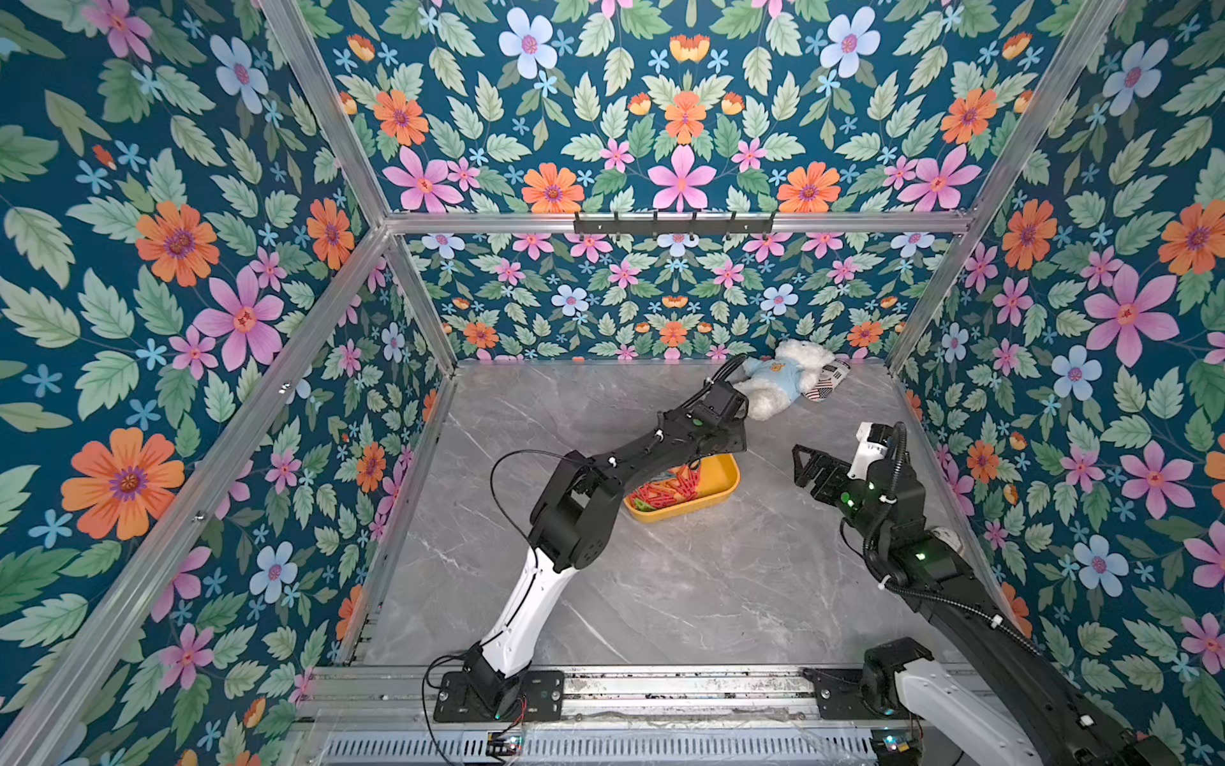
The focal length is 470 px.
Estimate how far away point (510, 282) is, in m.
1.079
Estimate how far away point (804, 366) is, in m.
1.104
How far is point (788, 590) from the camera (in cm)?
86.3
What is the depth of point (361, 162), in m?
0.856
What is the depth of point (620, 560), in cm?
90.1
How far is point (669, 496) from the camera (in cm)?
97.3
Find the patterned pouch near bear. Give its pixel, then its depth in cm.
(832, 373), 115.9 cm
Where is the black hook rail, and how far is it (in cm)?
(586, 225), 93.4 cm
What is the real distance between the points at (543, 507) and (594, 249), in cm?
62.6
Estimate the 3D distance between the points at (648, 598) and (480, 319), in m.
0.766
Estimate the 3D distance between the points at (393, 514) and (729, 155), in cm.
100.2
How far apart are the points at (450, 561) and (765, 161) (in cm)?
96.4
